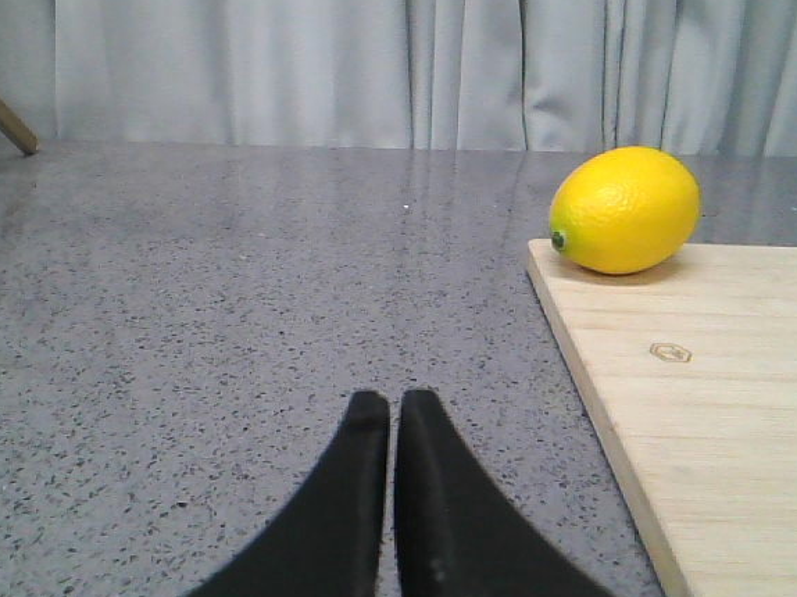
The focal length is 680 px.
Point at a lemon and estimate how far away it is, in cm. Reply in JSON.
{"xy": [624, 210], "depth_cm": 34.7}
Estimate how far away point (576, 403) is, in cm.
29.5
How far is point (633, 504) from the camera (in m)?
0.23
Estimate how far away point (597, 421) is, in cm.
27.0
